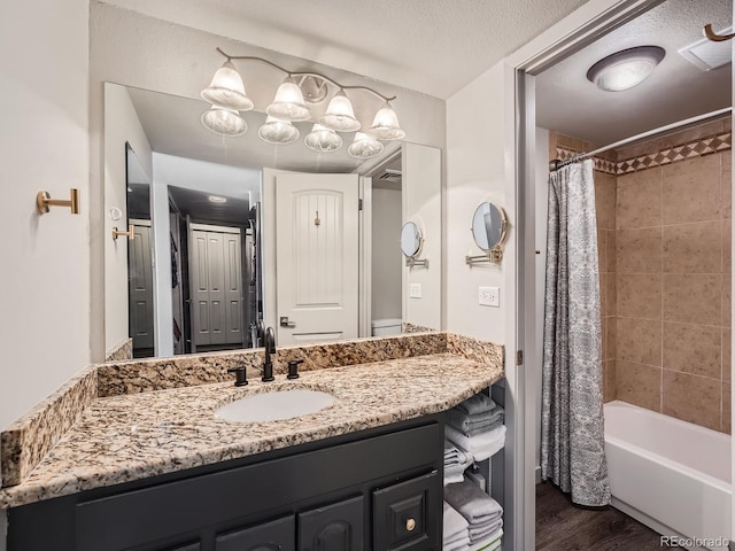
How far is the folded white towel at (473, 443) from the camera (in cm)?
141.8
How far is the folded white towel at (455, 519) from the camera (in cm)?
134.2
